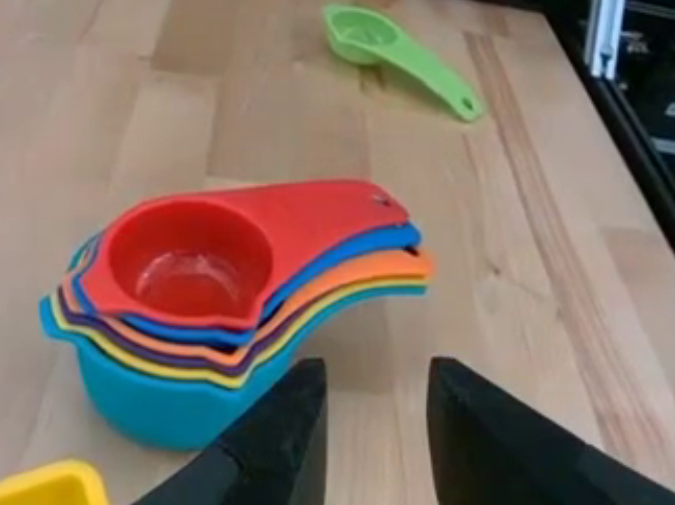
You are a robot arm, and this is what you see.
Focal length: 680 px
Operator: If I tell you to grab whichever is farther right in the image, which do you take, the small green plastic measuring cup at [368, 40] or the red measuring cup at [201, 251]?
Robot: the small green plastic measuring cup
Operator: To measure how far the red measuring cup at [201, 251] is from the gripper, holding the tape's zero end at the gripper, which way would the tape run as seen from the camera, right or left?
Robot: left
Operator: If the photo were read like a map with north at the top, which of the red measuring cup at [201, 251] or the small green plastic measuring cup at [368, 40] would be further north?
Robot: the small green plastic measuring cup
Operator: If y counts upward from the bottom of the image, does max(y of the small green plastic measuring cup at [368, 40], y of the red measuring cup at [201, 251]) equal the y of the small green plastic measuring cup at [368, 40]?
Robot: yes
